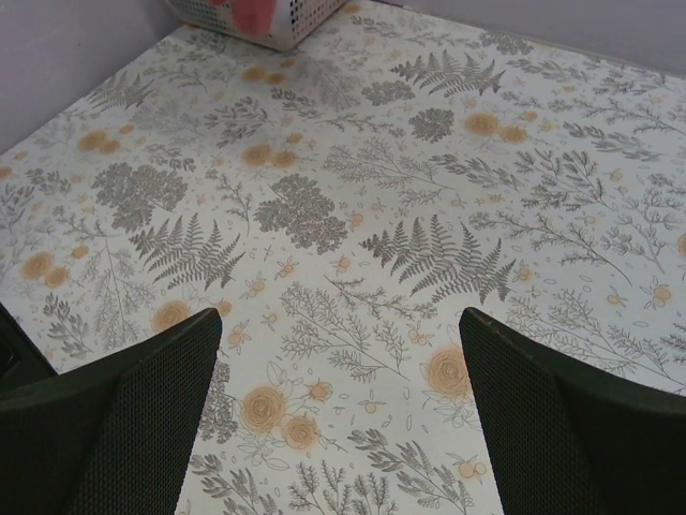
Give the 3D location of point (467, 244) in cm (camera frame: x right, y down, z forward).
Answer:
(12.8, -1.9, 43.2)

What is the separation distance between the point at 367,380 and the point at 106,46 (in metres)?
0.735

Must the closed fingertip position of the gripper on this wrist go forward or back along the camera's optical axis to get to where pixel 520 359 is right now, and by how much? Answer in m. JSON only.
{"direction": "back", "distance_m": 0.051}

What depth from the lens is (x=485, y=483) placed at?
320 millimetres

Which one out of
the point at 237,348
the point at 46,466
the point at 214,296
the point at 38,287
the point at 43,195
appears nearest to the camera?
the point at 46,466

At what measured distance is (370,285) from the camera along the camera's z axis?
16.75 inches

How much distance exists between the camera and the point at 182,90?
659 mm

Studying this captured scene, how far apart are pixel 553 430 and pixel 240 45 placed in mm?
766

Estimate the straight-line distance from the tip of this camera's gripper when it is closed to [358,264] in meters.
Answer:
0.292

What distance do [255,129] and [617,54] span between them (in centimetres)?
49.8

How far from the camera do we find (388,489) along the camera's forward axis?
0.329m

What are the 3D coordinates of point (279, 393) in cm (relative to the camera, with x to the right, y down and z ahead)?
(-5.8, 11.9, 38.3)

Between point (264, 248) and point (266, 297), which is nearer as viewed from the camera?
point (266, 297)

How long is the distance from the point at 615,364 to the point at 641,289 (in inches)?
3.15

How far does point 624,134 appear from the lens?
18.64 inches

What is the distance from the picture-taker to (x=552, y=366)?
0.091 m

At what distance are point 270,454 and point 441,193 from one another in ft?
1.038

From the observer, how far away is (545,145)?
48.4 cm

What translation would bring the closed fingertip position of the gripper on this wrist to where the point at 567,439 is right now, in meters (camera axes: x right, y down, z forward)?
(0.043, 0.014, -0.071)

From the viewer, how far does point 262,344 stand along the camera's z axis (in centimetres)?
41.1

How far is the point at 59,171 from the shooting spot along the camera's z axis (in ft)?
1.984

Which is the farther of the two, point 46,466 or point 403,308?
point 403,308

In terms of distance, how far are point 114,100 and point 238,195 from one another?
1.126 ft

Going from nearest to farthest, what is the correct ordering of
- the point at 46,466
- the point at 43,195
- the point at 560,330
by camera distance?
the point at 46,466 → the point at 560,330 → the point at 43,195

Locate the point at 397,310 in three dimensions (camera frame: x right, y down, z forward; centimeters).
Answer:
(5.2, 4.6, 40.7)

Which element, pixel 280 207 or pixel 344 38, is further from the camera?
pixel 344 38

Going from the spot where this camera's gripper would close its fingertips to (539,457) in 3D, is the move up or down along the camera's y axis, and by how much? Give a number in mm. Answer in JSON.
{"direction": "down", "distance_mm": 23}
